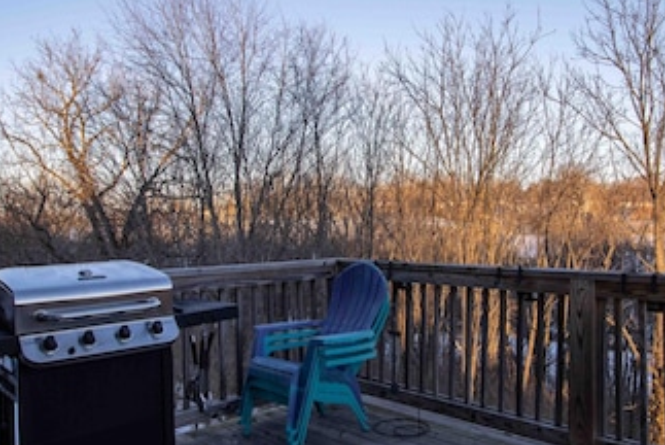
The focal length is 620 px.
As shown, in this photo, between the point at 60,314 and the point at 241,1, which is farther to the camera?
the point at 241,1

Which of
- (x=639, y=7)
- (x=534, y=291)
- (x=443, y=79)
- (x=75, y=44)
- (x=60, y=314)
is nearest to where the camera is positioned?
(x=60, y=314)

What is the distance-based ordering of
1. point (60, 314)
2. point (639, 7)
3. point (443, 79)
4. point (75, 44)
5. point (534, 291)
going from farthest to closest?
point (75, 44) > point (443, 79) > point (639, 7) > point (534, 291) > point (60, 314)

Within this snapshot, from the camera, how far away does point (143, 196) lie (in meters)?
12.0

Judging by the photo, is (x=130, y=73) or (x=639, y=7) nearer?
(x=639, y=7)

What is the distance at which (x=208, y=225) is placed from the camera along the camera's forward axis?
468 inches

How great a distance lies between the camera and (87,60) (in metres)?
11.8

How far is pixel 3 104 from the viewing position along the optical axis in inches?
490

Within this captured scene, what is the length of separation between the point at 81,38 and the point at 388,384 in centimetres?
1010

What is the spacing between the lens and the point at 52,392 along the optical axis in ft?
7.92

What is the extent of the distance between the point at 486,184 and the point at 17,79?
878 centimetres

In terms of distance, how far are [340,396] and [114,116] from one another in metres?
9.85

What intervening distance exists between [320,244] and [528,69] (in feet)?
15.5

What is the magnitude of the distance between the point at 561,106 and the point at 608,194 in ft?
5.15

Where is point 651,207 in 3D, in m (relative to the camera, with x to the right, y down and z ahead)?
(4.62, -0.23, 8.43)

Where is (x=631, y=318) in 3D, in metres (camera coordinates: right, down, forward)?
(4.56, 1.45, 8.97)

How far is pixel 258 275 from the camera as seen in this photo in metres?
3.80

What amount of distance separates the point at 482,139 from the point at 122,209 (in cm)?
696

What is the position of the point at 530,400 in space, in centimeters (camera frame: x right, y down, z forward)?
(297, 264, 898)

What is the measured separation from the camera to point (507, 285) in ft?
10.4

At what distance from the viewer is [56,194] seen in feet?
41.6

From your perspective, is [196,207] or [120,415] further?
[196,207]

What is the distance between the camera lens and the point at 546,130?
9502mm
